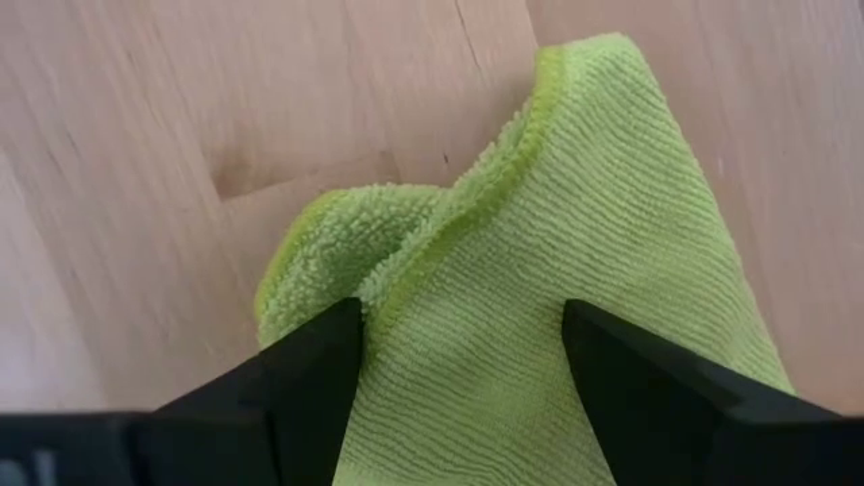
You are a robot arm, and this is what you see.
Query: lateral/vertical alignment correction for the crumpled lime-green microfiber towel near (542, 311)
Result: Right 0.016 metres; up 0.003 metres.
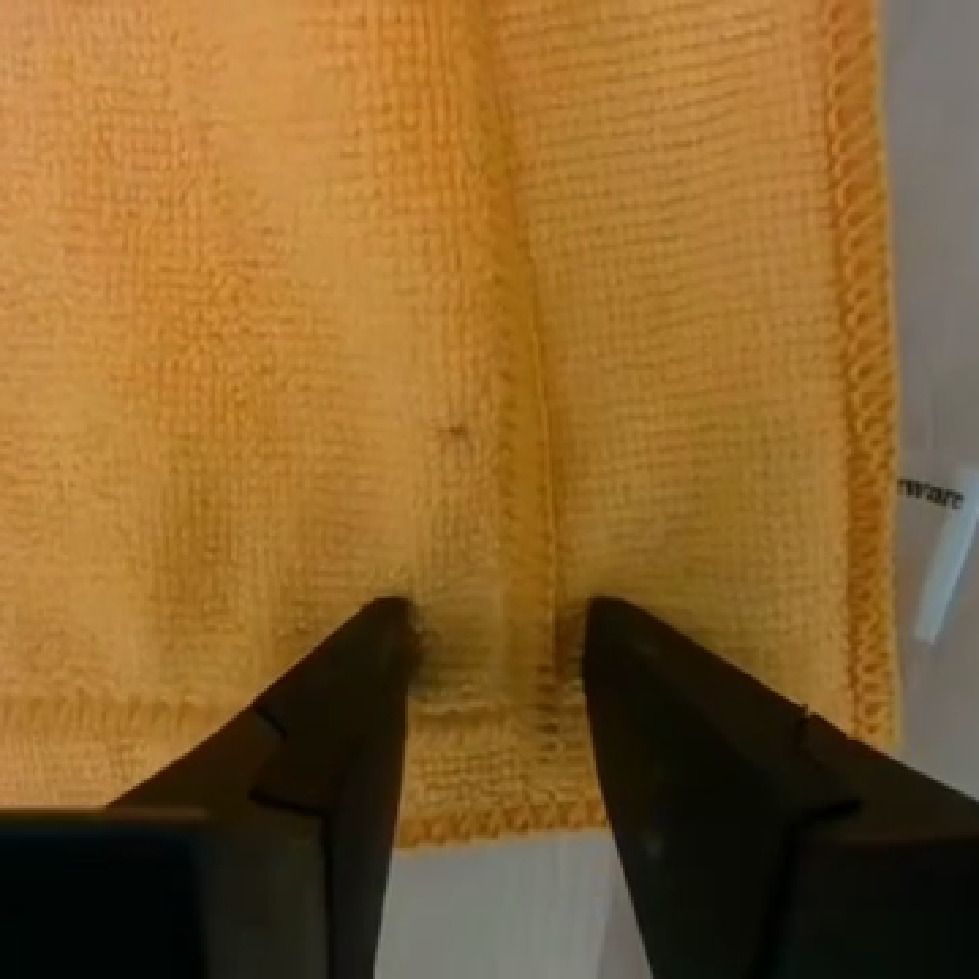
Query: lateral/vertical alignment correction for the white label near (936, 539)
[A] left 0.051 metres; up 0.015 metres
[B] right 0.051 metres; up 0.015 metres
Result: B
